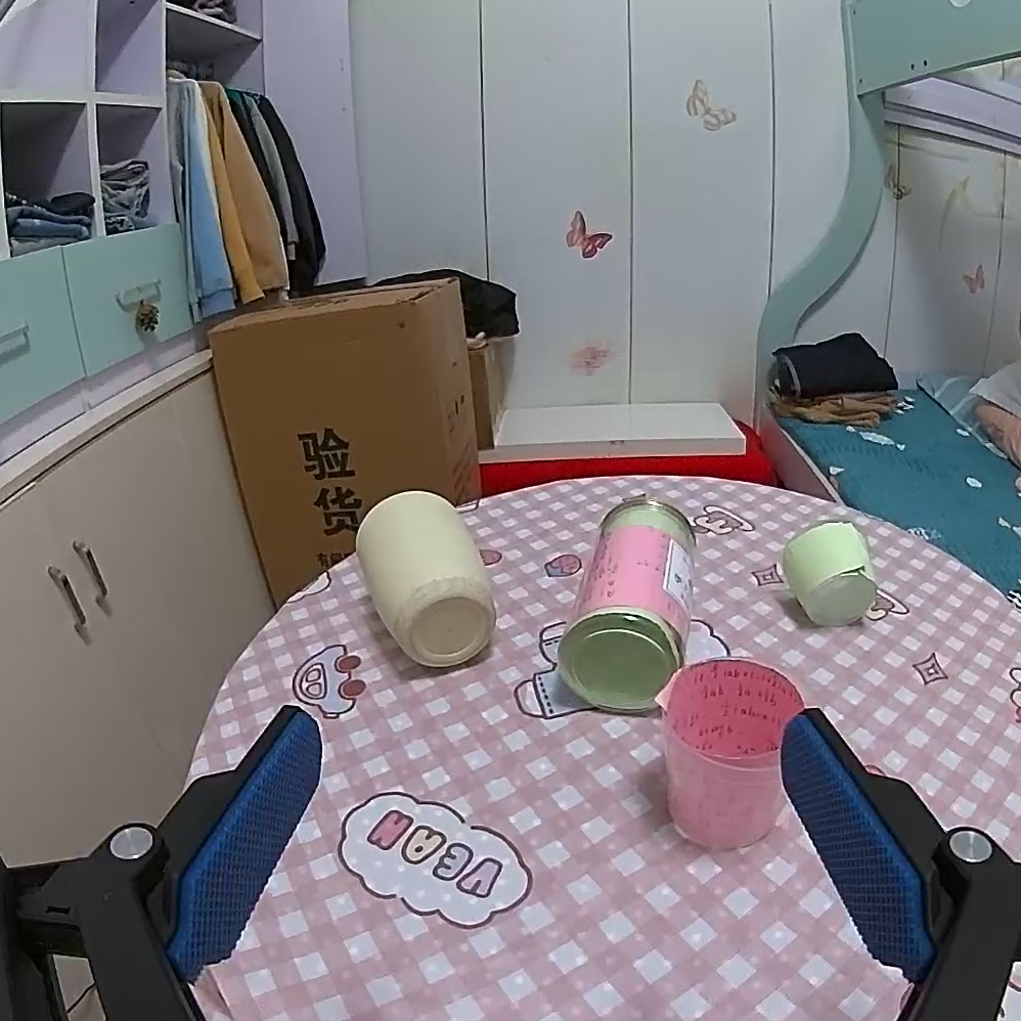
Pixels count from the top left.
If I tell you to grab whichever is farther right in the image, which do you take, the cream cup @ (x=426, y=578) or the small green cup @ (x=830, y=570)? the small green cup
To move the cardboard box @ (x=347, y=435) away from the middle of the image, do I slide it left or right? left
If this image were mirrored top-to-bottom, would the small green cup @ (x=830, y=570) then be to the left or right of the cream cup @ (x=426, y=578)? right
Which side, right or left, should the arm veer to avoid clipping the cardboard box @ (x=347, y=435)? right
